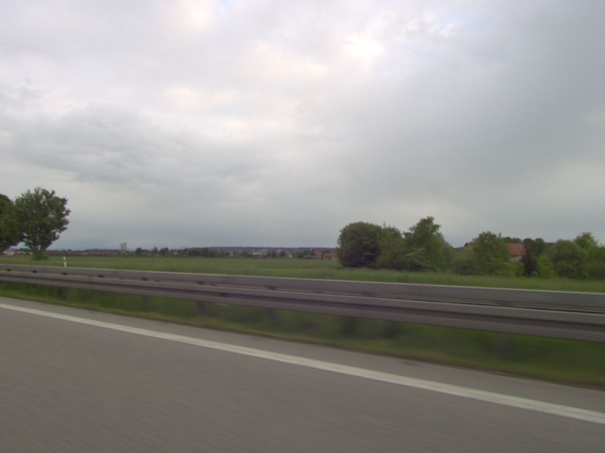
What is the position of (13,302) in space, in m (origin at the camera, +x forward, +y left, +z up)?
(13.16, 7.93, -2.02)

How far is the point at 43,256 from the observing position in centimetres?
6276

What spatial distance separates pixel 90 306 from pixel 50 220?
5757 cm

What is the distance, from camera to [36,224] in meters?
60.7

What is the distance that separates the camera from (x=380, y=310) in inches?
287

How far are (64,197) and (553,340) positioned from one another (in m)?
68.8

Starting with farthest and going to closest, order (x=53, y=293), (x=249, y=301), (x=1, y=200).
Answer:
(x=1, y=200), (x=53, y=293), (x=249, y=301)

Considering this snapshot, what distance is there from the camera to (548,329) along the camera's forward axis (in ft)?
19.4

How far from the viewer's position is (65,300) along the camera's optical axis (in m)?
13.4

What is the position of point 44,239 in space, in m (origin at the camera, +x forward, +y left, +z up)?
(63.64, 34.05, -1.65)

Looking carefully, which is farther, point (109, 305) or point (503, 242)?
point (503, 242)

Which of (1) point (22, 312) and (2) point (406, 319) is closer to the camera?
(2) point (406, 319)

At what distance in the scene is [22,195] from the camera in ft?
206

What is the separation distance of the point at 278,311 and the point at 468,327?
416cm

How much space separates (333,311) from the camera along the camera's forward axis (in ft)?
25.2

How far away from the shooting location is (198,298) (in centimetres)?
976

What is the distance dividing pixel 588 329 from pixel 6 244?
271 feet

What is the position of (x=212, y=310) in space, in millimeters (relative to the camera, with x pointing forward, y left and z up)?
(10655, 1946, -1772)

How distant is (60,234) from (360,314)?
213ft

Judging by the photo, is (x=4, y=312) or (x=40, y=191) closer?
(x=4, y=312)

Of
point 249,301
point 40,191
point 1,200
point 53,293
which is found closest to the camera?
point 249,301

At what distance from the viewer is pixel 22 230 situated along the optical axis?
61.6 metres

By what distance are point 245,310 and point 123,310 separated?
127 inches
